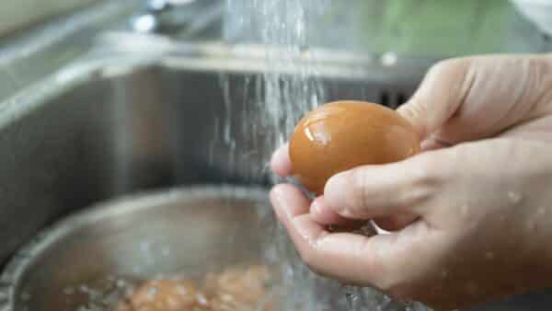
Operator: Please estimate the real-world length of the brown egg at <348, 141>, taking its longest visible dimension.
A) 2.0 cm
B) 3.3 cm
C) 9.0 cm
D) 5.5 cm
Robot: D) 5.5 cm
